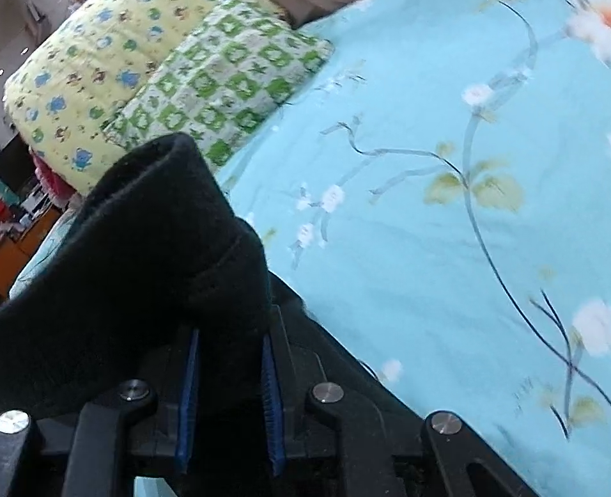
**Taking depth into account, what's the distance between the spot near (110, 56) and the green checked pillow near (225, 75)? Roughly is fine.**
about 239 mm

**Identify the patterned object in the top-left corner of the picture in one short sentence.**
It is a pillow with a small floral print.

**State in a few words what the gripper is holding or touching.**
A piece of black fabric

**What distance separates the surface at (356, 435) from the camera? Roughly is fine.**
about 74 mm

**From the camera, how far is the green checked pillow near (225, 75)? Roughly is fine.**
about 559 mm

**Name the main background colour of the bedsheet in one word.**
Blue

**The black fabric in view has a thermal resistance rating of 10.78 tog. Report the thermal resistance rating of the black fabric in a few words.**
10.78 tog

